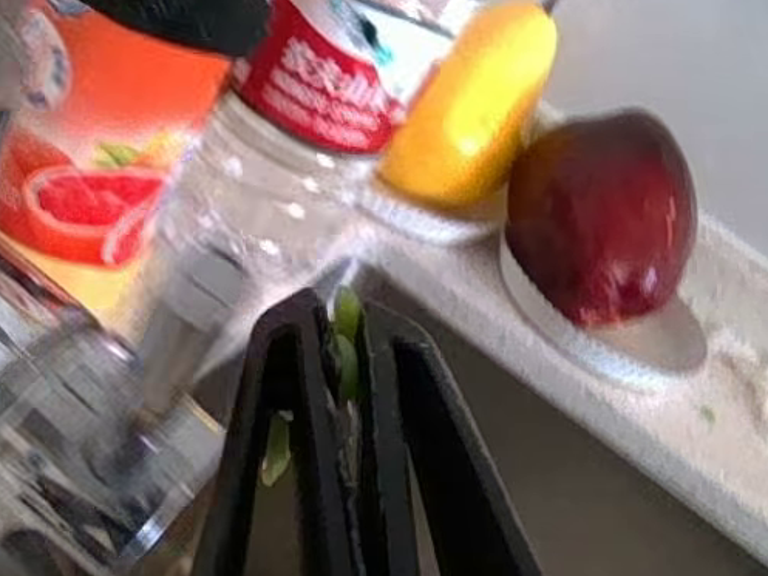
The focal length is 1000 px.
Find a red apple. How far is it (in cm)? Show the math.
Location: (603, 195)
Edges: (582, 119), (619, 322)
Span in pixels = sqrt((619 - 582)^2 + (322 - 119)^2) = 206 px
True span ≈ 9.0 cm
Distance from the camera = focal length * true span / span in pixels = 1000 * 9.0 / 206 = 43.7 cm
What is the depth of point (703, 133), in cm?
48.3
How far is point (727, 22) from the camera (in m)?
0.457
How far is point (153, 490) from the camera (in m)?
0.182
